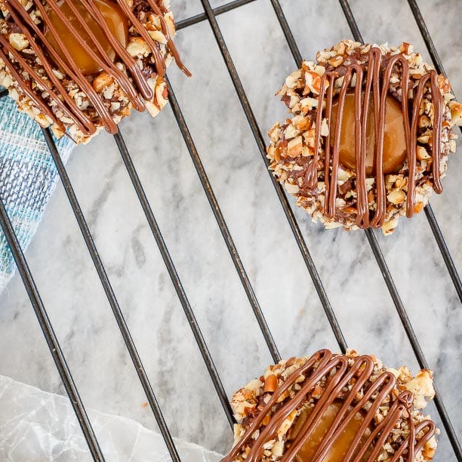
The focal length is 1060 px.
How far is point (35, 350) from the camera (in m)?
0.32
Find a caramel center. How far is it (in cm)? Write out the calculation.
Location: (81, 36)
Endpoints: (47, 39), (127, 23)
Size in the image = √((127 − 47)² + (39 − 23)²) = 82 px
True size ≈ 2.1 cm
Distance from the camera = focal length × true size ÷ size in the image = 1060 × 2.1 ÷ 82 = 27.1 cm
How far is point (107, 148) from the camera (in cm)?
31.8
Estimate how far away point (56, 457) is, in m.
0.32
